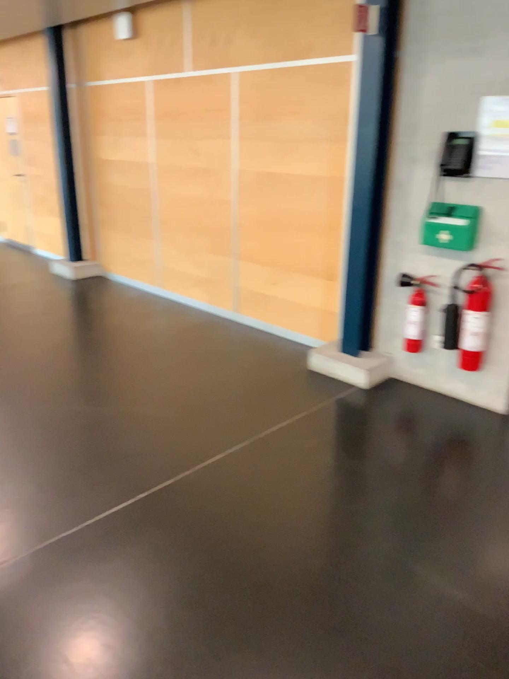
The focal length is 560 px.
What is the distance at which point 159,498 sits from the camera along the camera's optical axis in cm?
259

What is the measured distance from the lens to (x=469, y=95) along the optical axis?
3152 mm

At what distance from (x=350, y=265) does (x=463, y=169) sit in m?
0.90

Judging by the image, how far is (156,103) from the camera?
4965mm

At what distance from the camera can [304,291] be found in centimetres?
443

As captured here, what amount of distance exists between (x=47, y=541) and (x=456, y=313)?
8.60ft

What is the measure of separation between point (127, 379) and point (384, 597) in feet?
7.68

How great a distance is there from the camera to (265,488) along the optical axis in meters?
2.69

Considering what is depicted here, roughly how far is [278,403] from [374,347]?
846mm

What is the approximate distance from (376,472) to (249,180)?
2698mm

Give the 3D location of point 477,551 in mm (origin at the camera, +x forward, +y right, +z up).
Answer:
(2281, 911, -893)

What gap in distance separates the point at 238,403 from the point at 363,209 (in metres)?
1.47

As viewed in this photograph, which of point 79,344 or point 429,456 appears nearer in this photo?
point 429,456

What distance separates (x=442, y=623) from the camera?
195 cm

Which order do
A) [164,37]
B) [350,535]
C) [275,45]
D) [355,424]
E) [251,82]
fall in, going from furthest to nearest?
[164,37] → [251,82] → [275,45] → [355,424] → [350,535]

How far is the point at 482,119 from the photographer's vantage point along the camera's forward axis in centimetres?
311

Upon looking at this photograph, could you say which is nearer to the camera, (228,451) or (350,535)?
(350,535)

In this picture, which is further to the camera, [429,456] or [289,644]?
[429,456]

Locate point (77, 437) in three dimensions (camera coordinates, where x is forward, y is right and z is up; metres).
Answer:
(3.10, -0.98, -0.58)

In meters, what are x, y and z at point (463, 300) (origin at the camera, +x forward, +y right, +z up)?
(3.28, 1.23, 0.19)

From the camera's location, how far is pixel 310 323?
14.7 feet

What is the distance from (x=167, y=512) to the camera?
2504mm

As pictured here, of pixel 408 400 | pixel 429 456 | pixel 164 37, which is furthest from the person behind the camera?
pixel 164 37
